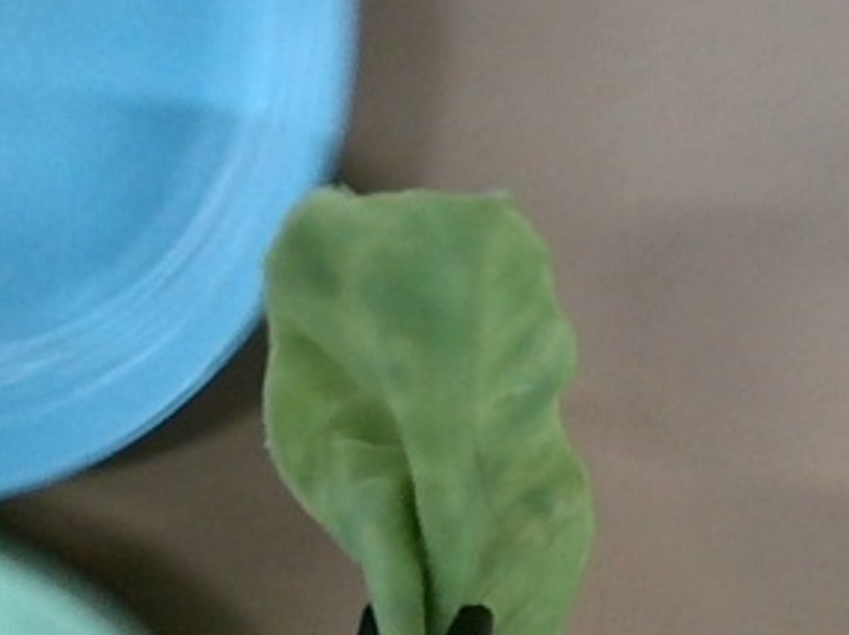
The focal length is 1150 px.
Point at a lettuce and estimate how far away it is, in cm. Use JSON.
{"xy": [431, 419], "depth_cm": 14.1}
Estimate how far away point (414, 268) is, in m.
0.14
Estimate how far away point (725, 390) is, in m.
0.23
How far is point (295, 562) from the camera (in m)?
0.25
